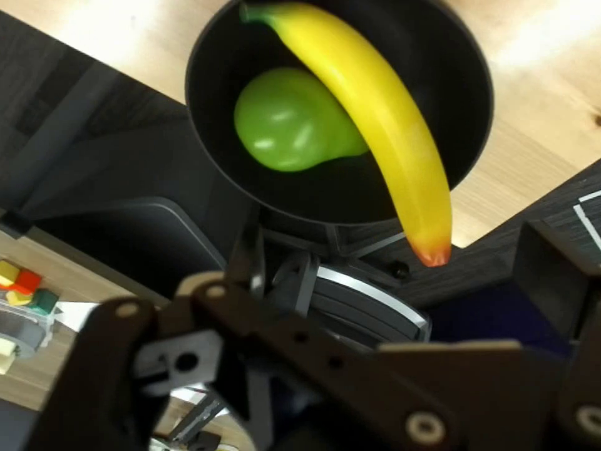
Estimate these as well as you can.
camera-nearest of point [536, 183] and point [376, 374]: point [376, 374]
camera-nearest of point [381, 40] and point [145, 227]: point [381, 40]
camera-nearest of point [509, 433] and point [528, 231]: point [509, 433]
